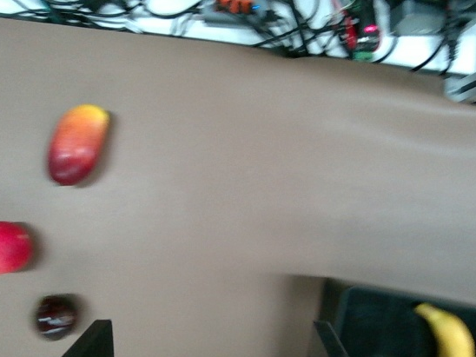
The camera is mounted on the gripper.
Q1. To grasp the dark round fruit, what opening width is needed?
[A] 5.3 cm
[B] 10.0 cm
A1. A

